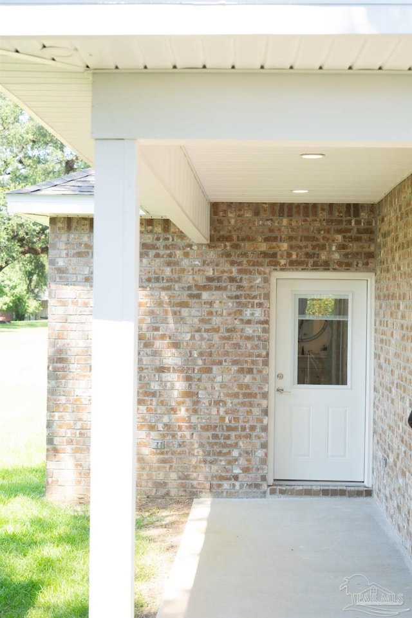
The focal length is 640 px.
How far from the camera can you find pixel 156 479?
6.69m

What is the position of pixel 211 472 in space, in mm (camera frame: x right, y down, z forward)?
(57, 1706, 6641)

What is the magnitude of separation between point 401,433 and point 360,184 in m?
2.12

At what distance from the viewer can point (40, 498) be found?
6582 millimetres

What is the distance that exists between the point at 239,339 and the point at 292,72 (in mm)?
4320

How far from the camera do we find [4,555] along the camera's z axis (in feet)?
15.9

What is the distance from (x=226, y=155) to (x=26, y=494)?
14.2 ft

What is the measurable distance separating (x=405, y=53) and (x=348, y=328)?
182 inches

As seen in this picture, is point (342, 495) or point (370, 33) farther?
point (342, 495)

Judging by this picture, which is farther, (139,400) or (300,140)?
(139,400)

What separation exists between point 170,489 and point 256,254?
262cm

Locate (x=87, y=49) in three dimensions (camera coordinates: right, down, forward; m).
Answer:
(-0.44, -0.97, 2.37)

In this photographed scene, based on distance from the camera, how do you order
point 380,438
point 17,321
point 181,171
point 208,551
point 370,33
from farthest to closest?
point 17,321 → point 380,438 → point 208,551 → point 181,171 → point 370,33

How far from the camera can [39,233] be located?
25.5m

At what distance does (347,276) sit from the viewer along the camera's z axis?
22.0ft

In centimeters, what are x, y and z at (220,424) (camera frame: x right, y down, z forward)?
(15, 120, 663)

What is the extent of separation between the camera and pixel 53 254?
21.7ft

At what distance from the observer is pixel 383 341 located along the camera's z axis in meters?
6.16

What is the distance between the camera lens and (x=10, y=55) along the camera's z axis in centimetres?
241

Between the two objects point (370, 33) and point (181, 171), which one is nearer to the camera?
point (370, 33)

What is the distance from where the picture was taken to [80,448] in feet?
21.7

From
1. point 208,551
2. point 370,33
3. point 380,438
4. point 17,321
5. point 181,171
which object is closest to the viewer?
point 370,33

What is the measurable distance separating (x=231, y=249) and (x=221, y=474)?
7.69 feet
